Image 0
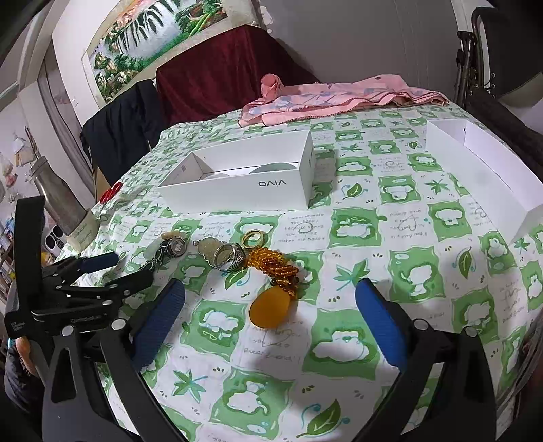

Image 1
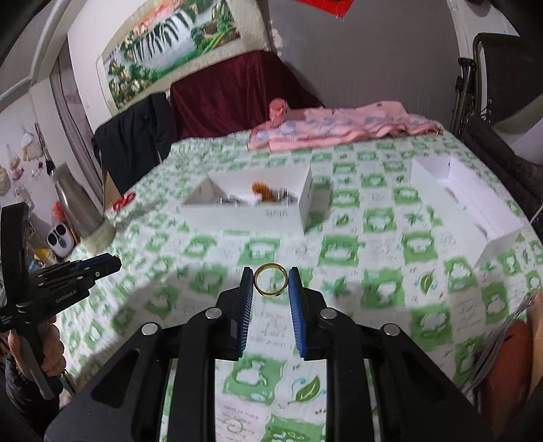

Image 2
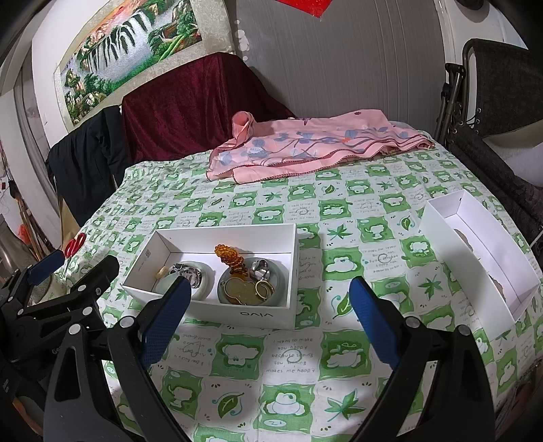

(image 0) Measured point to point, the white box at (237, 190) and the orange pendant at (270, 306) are twelve centimetres apart.
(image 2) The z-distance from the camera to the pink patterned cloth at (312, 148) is forty-one centimetres.
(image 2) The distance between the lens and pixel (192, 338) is eighteen centimetres.
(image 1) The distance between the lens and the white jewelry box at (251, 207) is twenty-five centimetres.
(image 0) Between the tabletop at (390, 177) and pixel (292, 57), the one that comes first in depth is the tabletop at (390, 177).
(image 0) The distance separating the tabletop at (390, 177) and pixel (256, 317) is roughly nineteen centimetres.
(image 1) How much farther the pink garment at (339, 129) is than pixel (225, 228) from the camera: sixteen centimetres.
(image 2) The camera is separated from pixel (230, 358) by sixteen centimetres.
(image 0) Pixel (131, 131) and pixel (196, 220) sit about eighty-eight centimetres from each other.
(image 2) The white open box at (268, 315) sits fifteen centimetres from the camera.
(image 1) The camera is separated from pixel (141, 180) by sixty-one centimetres.
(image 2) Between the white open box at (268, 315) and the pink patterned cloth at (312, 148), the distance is thirty-five centimetres.
